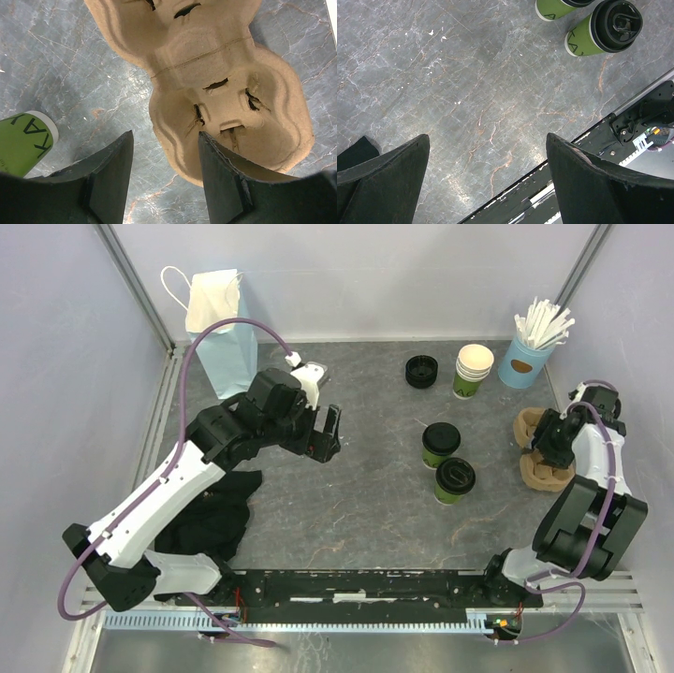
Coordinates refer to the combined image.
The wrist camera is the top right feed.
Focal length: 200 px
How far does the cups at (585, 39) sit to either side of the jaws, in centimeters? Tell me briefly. Measured left/right from the fingertips, the cups at (585, 39) sits 17.8 centimeters right.
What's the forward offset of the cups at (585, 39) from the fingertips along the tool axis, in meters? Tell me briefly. Along the tool axis, the cups at (585, 39) sits beyond the tool tip by 0.252 meters.
